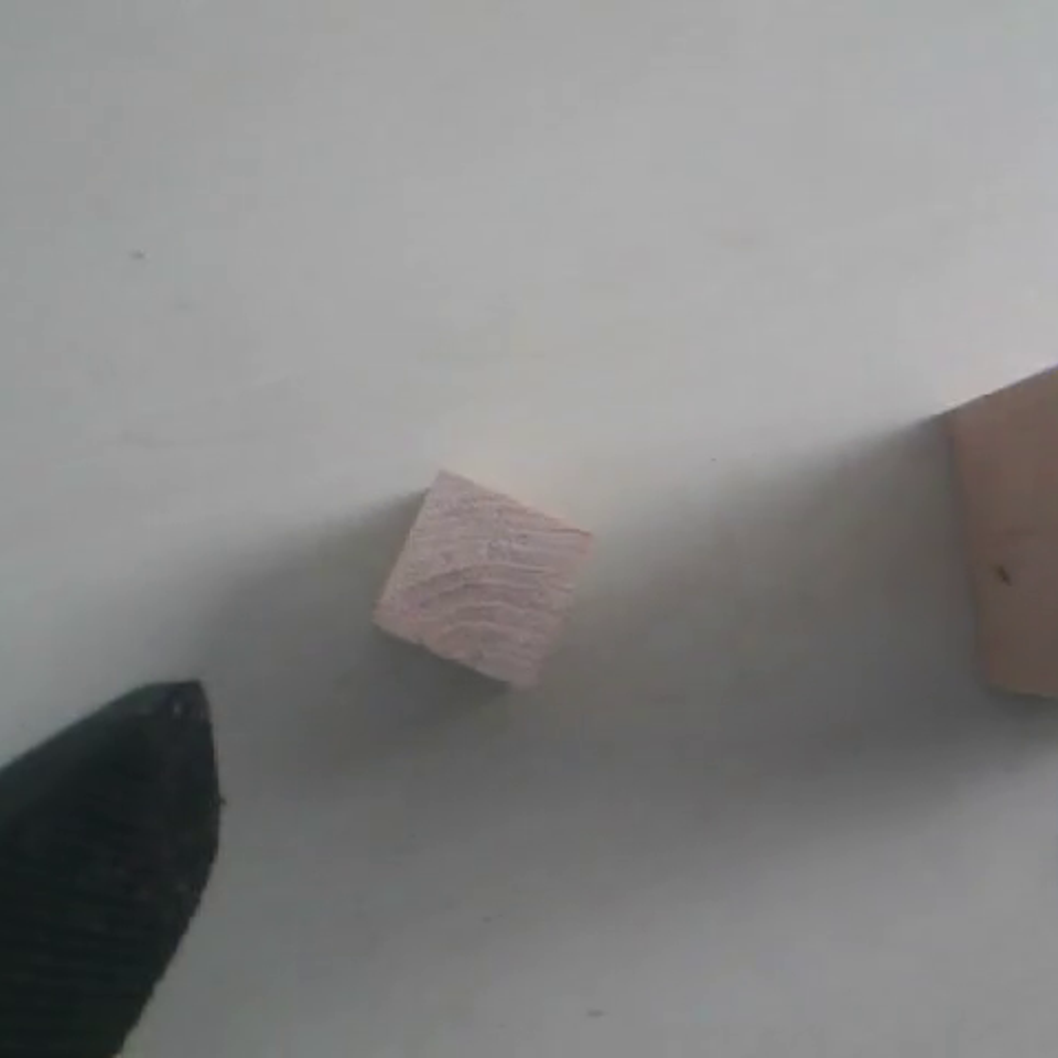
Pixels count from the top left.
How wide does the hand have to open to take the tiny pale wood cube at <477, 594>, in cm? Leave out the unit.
3.8
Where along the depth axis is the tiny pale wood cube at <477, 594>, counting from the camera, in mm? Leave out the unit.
237
